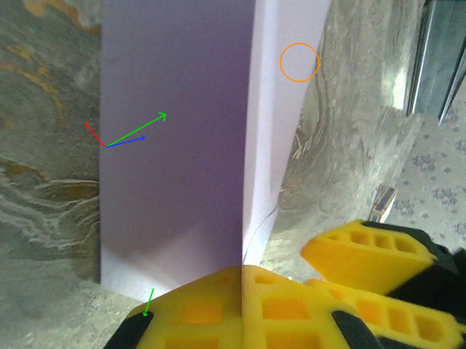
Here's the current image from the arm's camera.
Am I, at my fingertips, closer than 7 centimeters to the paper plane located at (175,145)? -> Yes.
